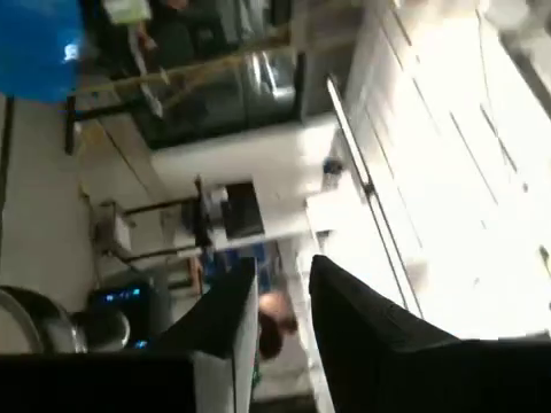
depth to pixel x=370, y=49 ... 172.4 in
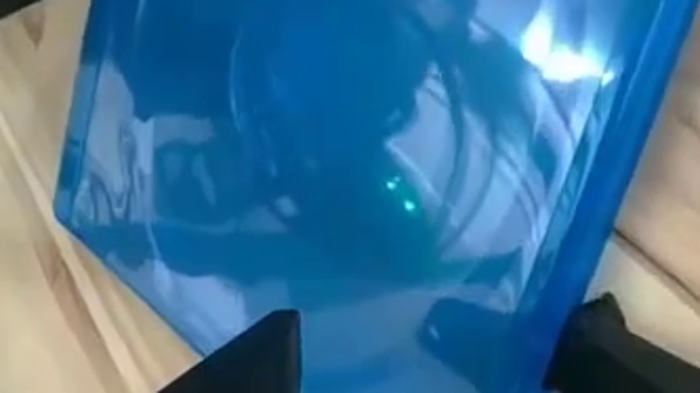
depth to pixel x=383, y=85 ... 5.1 in
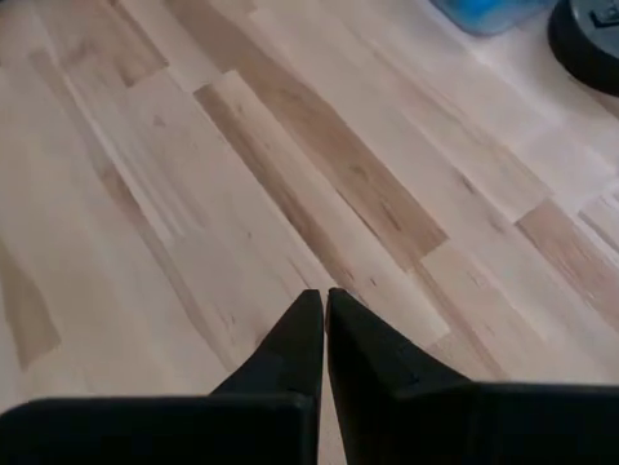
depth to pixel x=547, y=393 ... 1.5 in
